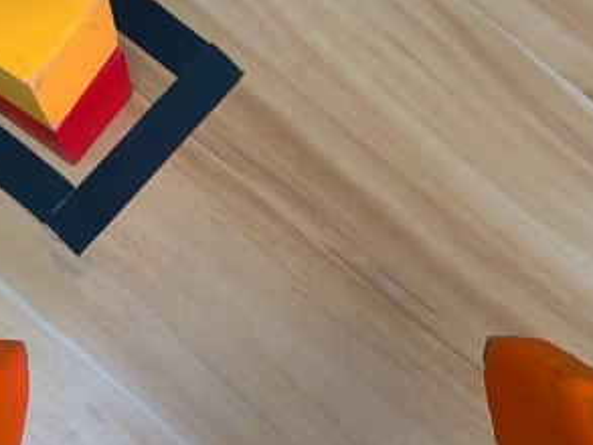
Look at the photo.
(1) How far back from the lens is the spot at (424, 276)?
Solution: 327mm
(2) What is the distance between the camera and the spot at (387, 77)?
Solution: 346mm
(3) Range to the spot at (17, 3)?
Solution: 252mm
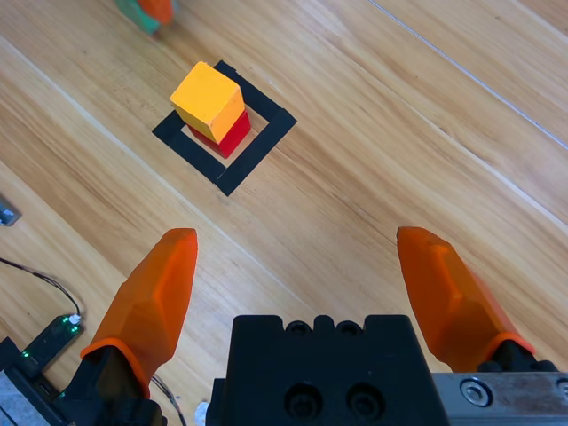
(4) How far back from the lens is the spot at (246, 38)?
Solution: 360mm
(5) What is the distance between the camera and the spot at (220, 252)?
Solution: 327mm
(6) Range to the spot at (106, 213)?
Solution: 332mm
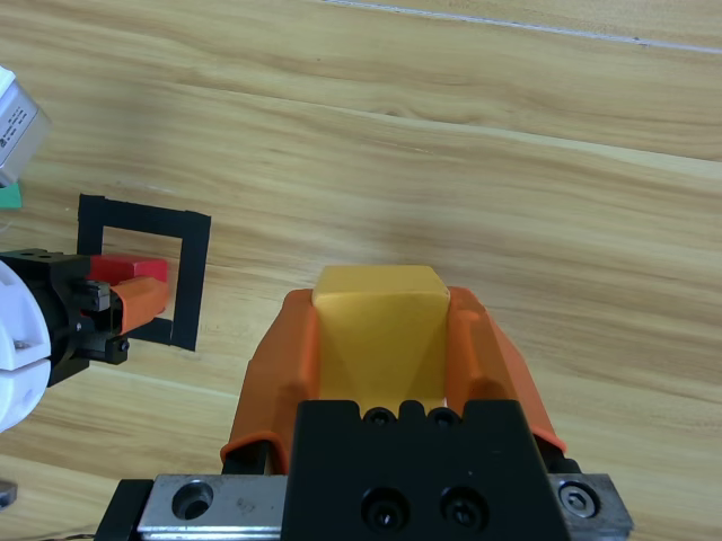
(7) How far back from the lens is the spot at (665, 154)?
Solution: 283mm
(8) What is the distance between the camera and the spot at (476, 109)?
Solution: 291mm
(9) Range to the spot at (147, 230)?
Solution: 324mm
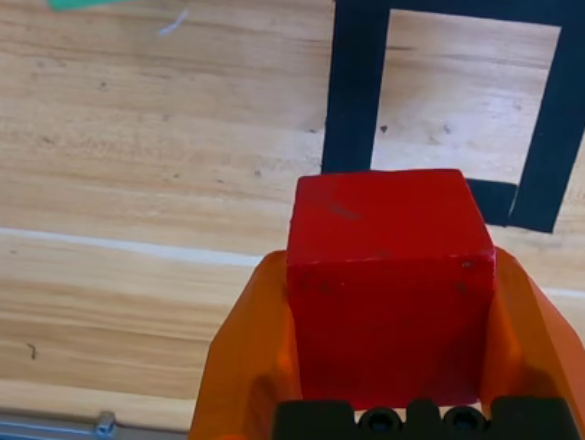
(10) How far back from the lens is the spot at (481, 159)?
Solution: 224mm
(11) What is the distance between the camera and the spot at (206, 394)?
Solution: 97mm
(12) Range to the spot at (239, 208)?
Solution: 248mm
